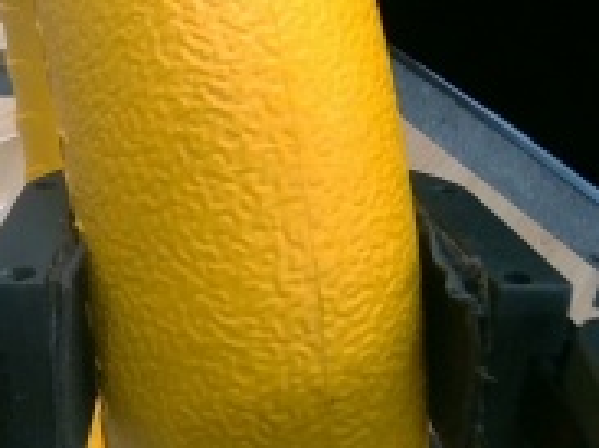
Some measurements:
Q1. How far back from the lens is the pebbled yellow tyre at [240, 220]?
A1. 0.076 m.

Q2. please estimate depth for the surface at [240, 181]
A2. 0.076 m.

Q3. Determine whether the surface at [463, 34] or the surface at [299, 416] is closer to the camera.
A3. The surface at [299, 416].

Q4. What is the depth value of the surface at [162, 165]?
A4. 0.076 m.

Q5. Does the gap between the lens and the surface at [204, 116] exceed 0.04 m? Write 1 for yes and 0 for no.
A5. 1

